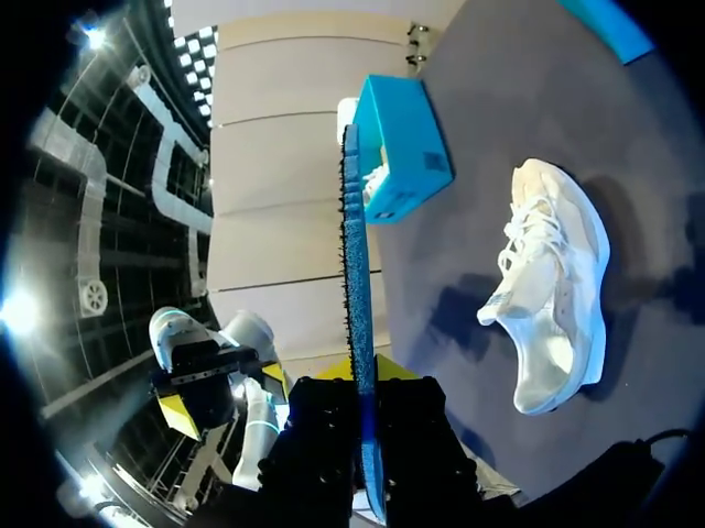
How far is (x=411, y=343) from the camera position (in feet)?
2.494

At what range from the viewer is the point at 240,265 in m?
1.567

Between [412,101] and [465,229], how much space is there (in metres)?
0.317

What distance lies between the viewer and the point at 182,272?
177.06 inches

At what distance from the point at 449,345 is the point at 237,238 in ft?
5.644

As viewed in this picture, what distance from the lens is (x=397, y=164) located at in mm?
394

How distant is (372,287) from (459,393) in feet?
4.374

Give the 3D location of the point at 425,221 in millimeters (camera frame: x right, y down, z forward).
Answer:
(147, -125, 570)

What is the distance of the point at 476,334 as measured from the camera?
1.361ft

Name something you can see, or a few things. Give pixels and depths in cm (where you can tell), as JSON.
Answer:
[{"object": "insole", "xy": [355, 330]}, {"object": "shoe", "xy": [551, 290], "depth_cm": 14.4}]

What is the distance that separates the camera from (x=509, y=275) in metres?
0.191

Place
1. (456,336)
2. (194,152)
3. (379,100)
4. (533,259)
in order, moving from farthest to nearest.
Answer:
(194,152) → (456,336) → (379,100) → (533,259)

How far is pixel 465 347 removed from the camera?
454 mm

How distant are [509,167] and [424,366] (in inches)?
23.55

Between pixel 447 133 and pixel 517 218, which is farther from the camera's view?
pixel 447 133

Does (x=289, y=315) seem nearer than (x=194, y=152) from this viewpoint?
Yes

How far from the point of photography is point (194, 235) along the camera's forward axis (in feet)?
15.541

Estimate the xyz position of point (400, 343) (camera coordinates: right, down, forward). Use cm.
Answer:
(12.5, 28.4, 86.2)
